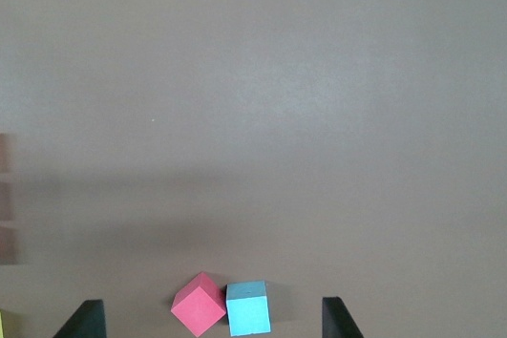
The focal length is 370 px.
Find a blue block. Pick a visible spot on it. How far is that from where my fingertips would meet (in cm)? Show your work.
Where the fingertips would meet: pixel (214, 303), depth ≈ 16.4 cm
Blue block: pixel (246, 296), depth ≈ 56.2 cm
Forward = object depth - fingertip depth = 56.2 - 16.4 = 39.8 cm
Right of the fingertips ≈ 2.3 cm
Down from the fingertips ≈ 13.5 cm
Distance = sqrt(forward^2 + right^2 + down^2) = sqrt(39.8^2 + 2.3^2 + 13.5^2) = 42.1 cm
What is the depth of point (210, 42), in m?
0.561
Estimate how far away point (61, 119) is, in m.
0.572
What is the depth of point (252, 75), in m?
0.567
